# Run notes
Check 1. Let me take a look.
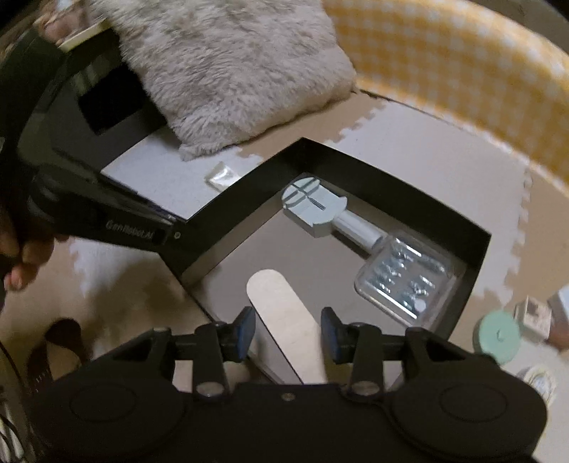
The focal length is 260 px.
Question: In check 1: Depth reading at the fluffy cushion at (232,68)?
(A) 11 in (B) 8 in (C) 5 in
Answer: A

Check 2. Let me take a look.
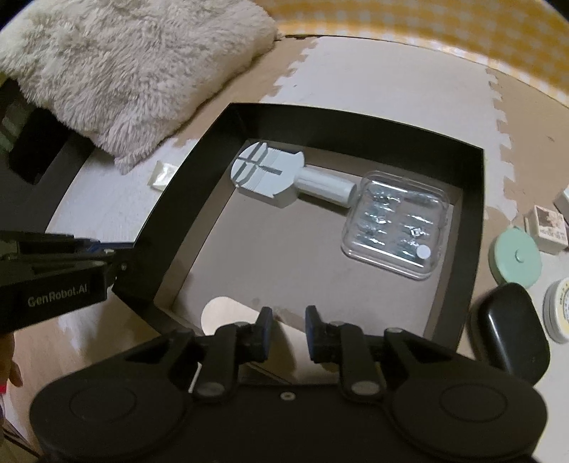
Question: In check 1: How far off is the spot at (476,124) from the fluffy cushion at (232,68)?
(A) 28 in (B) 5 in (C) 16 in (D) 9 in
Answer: C

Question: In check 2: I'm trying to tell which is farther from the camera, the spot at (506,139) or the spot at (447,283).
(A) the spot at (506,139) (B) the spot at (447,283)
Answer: A

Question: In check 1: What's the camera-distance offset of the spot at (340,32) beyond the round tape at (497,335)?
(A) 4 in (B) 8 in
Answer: B

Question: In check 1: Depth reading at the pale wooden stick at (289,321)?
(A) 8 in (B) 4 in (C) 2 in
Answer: A

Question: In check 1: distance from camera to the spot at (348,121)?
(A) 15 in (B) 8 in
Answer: A

